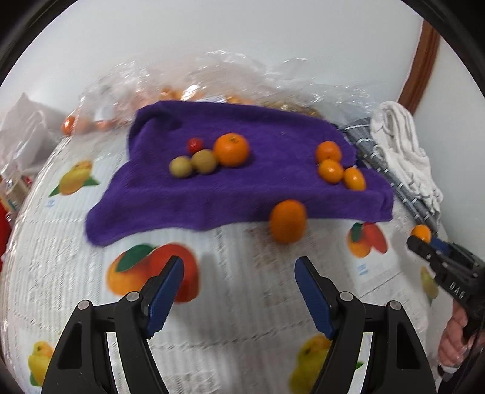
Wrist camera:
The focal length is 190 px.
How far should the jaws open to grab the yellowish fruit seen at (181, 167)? 0.024 m
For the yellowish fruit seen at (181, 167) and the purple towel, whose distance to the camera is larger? the yellowish fruit
